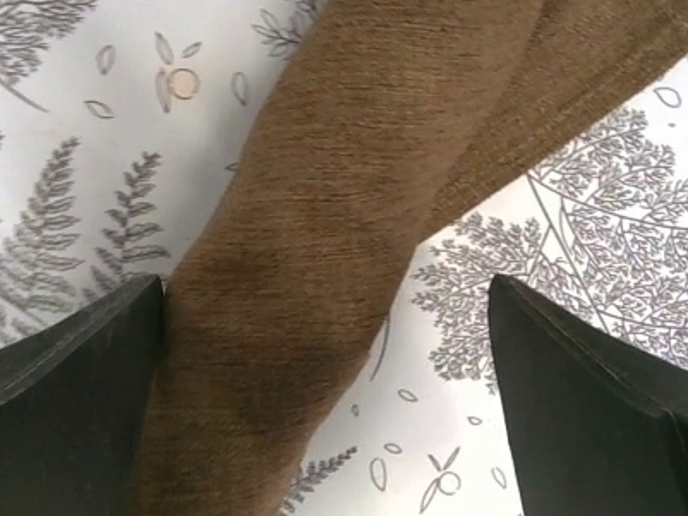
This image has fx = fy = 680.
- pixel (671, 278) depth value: 20 centimeters
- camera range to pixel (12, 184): 16 centimeters
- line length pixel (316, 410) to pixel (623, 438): 8 centimeters
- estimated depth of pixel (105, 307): 12 centimeters
